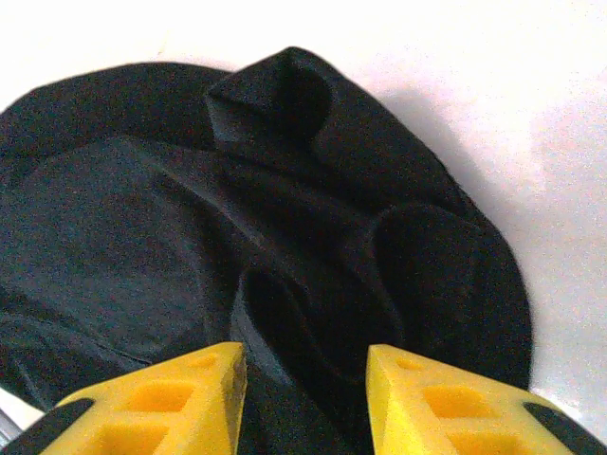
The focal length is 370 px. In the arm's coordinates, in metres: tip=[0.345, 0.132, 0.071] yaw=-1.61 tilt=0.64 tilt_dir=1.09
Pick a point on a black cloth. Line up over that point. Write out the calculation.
Black cloth: pixel (193, 208)
Spot straight below the gripper: (357, 319)
Error right in the picture ≈ -0.075 m
Error up in the picture ≈ 0.028 m
Picture right, in the arm's axes = (cos(yaw), sin(yaw)) = (cos(-1.61), sin(-1.61)) = (-0.039, -0.999)
Picture up, in the arm's axes = (-sin(yaw), cos(yaw)) = (0.999, -0.039)
Move = error right · picture right + error up · picture up = -0.075 · (-0.039, -0.999) + 0.028 · (0.999, -0.039) = (0.031, 0.074) m
New position = tip + move = (0.345, 0.132) + (0.031, 0.074) = (0.376, 0.206) m
Length of the move = √(0.031² + 0.074²) = 0.080 m
Lined up before moving (within 0.02 m)? 0.080 ≥ 0.02, so no
